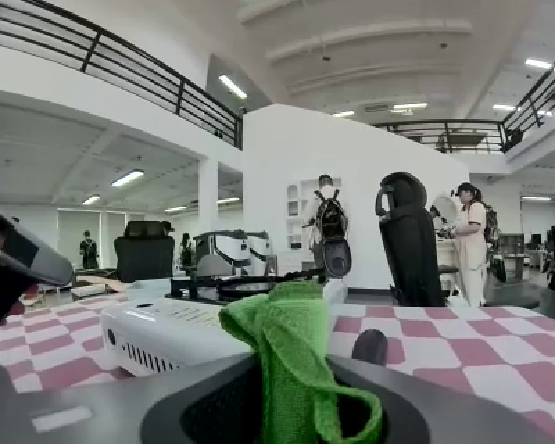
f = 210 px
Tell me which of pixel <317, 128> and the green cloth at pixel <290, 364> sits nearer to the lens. The green cloth at pixel <290, 364>.
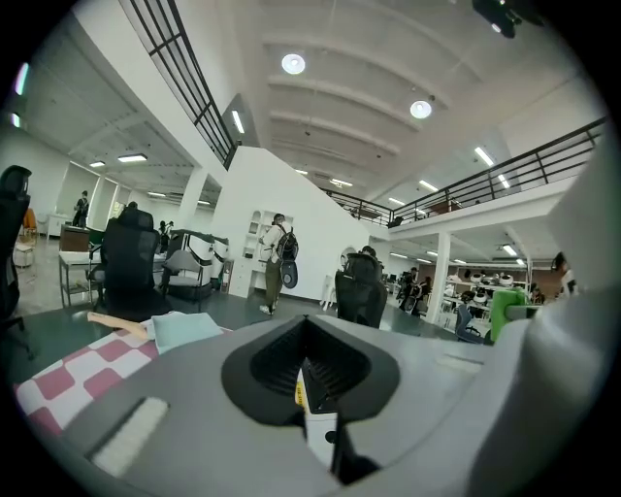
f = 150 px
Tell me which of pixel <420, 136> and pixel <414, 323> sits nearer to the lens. Pixel <414, 323>.
